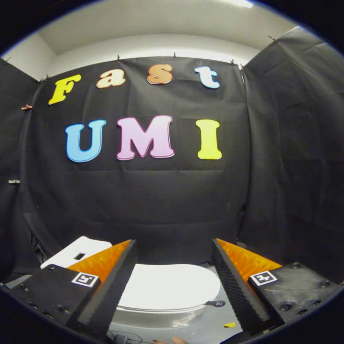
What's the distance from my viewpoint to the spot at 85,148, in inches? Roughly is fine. Approximately 36 in
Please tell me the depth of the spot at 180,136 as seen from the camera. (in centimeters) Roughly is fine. Approximately 96 cm
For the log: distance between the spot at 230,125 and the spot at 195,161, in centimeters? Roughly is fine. Approximately 40 cm
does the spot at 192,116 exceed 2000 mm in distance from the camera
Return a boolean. False
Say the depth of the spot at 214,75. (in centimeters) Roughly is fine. Approximately 106 cm
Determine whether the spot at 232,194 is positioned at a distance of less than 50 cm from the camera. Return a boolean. False
